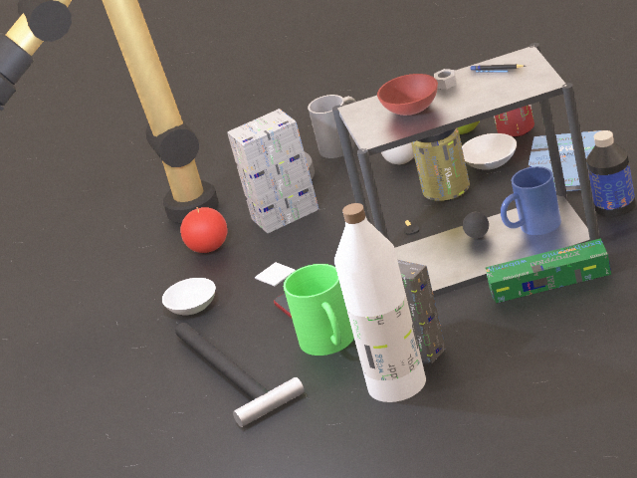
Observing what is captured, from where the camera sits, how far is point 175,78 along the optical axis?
4.073 meters

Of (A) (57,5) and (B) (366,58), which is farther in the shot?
(B) (366,58)

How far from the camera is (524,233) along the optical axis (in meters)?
3.290

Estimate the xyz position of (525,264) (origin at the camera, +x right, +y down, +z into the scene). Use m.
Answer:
(0.319, 0.039, 3.164)

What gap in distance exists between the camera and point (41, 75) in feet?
13.858

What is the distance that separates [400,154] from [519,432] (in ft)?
2.625

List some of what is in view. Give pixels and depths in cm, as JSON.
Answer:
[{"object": "ball", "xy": [476, 225], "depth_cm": 328.1}, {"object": "mug", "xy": [533, 201], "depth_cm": 324.3}]

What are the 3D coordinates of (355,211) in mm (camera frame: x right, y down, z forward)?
(52, -38, 2875)

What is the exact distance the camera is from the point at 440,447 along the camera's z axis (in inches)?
113.85

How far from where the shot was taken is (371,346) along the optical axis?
295.8 cm

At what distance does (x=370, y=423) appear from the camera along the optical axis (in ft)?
9.760

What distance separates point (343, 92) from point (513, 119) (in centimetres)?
43.2

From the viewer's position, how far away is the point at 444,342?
3082mm

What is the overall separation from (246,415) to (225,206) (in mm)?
659

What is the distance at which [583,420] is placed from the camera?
2871 millimetres

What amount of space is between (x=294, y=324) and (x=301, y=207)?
39.1cm

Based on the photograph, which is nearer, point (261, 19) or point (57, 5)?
point (57, 5)

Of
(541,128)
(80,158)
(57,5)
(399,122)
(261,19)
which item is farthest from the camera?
(261,19)
